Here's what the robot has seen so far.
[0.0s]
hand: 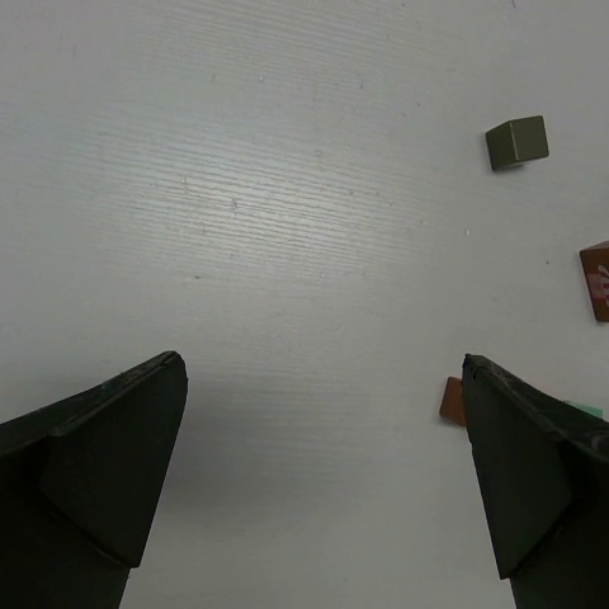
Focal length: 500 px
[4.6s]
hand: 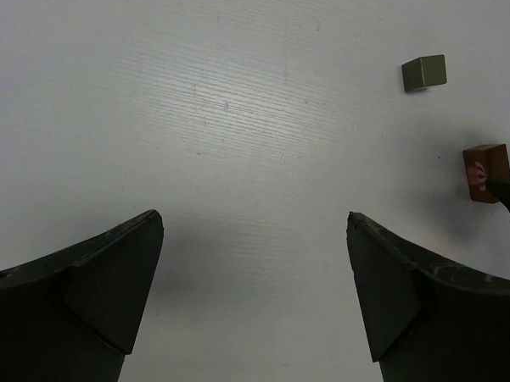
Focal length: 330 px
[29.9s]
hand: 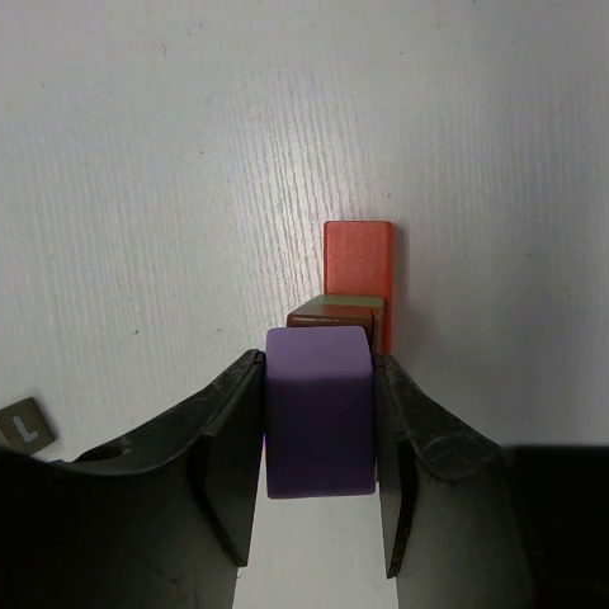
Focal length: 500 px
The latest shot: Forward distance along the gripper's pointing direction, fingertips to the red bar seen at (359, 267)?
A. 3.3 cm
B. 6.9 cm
B
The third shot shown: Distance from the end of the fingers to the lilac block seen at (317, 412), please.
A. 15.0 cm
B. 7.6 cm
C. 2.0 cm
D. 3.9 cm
C
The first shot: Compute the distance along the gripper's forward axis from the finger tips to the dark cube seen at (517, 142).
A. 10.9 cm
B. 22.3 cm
B
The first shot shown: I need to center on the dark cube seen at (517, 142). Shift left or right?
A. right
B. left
A
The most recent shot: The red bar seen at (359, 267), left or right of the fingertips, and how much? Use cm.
right 1.4 cm
